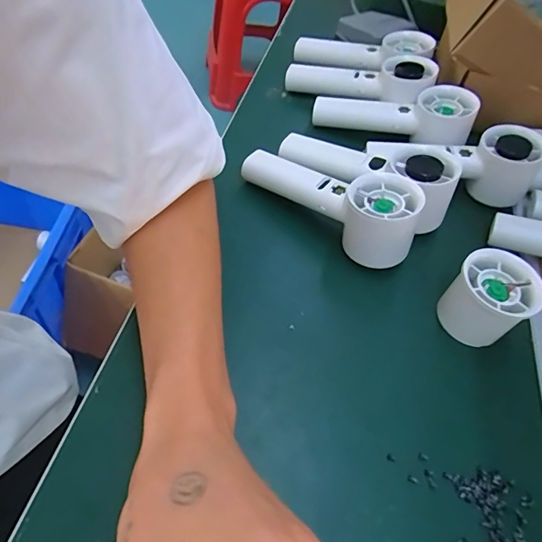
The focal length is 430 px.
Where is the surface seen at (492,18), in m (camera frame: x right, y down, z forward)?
(0.177, -0.201, 0.340)

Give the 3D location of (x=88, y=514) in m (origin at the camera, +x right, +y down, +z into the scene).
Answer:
(-0.097, 0.130, 0.228)

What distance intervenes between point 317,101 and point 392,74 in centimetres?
8.1

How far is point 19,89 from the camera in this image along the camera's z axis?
189 millimetres

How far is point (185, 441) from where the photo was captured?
0.193 m

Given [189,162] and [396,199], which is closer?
[189,162]

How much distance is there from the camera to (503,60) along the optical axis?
1.258ft

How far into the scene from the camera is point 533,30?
0.346m

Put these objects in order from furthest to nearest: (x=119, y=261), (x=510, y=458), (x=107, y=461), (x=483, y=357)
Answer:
(x=119, y=261), (x=483, y=357), (x=510, y=458), (x=107, y=461)

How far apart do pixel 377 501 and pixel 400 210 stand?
0.197 meters

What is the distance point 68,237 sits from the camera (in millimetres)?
812

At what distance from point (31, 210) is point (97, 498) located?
1026mm

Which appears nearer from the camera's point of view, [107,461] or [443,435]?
[107,461]

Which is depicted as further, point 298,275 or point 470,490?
point 298,275

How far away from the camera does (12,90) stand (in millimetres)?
190

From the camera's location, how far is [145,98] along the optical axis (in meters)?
0.214

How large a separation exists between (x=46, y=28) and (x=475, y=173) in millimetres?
359

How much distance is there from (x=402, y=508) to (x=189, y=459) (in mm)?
142

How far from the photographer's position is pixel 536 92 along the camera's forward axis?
1.416 feet

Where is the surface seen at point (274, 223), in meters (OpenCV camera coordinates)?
(0.003, -0.043, 0.384)

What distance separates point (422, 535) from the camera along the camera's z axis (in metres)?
0.241

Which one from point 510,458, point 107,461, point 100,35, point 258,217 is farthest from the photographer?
point 258,217

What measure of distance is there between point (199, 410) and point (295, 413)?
0.294 feet
